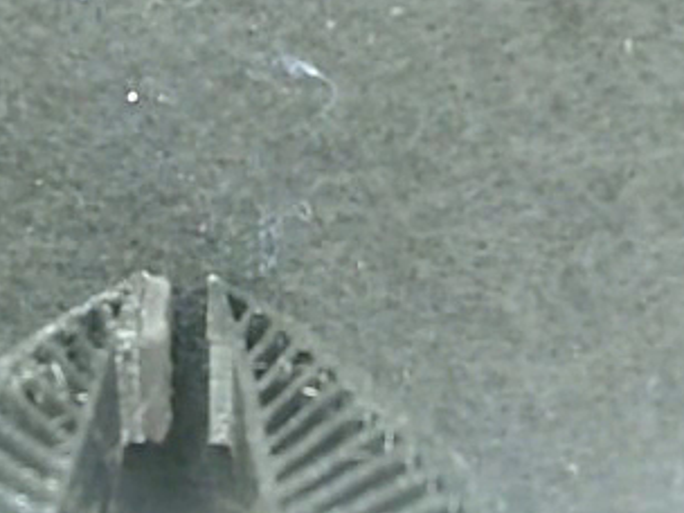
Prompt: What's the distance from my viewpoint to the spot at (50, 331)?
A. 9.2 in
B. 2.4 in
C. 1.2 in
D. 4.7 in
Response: D

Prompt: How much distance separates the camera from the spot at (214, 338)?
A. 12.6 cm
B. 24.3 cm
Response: A

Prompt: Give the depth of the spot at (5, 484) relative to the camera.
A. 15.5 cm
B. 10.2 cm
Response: B

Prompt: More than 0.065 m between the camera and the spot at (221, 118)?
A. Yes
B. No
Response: A

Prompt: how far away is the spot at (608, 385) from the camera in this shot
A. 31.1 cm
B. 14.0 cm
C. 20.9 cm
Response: B

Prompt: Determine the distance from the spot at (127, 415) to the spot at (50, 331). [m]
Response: 0.014 m.

